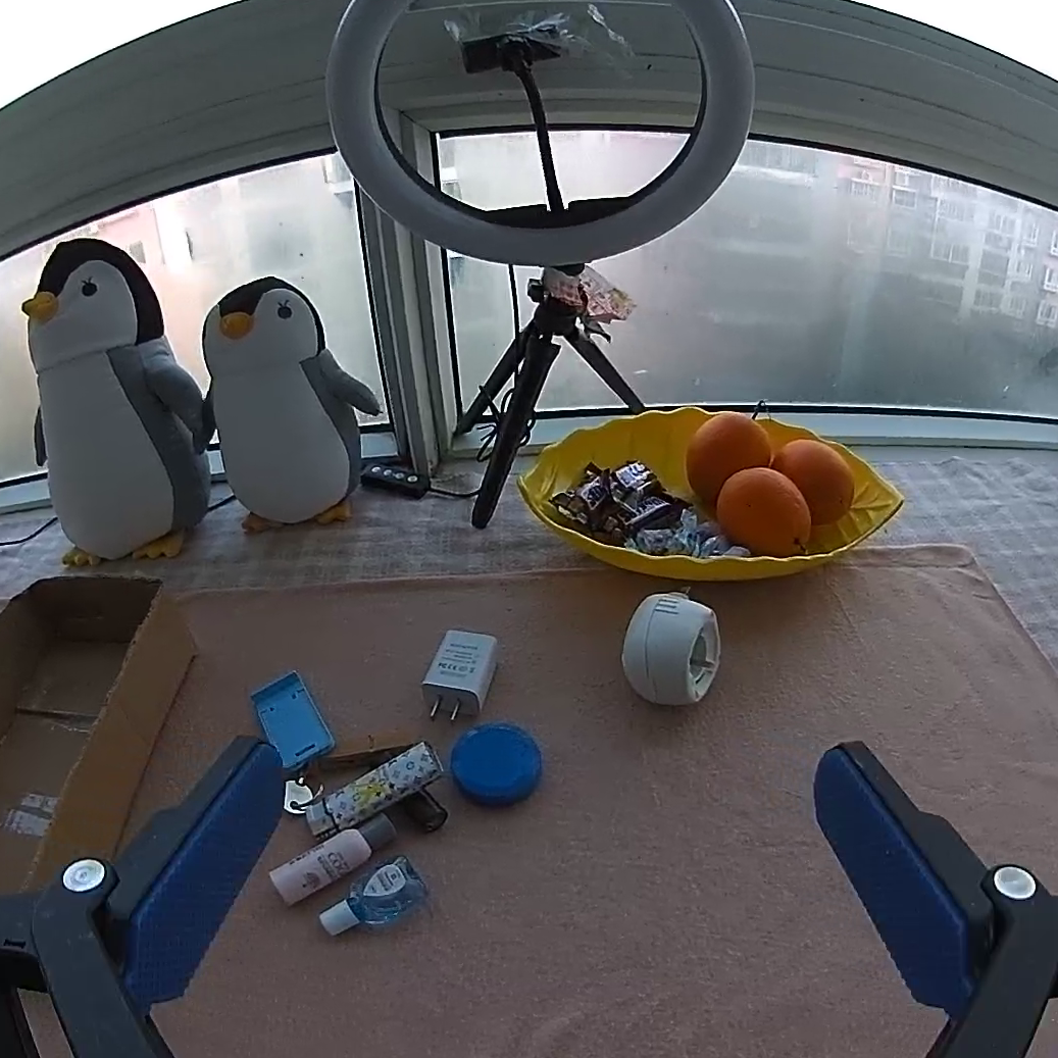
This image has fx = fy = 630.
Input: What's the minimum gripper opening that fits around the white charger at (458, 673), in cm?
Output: Roughly 4.0 cm
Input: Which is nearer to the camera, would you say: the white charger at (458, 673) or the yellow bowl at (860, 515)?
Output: The white charger
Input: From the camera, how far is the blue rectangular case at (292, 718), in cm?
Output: Roughly 35.7 cm
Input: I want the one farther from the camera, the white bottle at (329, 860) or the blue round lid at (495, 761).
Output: The blue round lid
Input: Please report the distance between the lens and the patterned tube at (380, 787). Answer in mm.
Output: Roughly 307 mm
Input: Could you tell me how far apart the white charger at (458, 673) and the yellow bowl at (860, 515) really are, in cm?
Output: Roughly 34.4 cm
